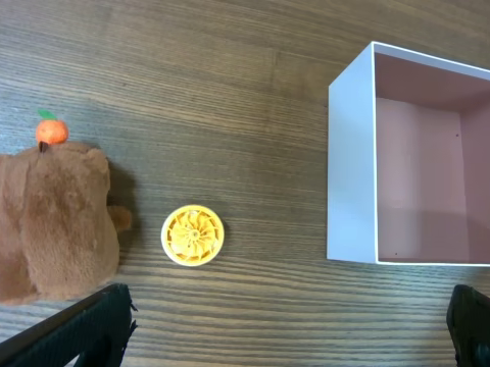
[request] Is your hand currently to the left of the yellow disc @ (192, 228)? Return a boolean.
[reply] false
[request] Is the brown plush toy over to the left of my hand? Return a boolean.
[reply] true
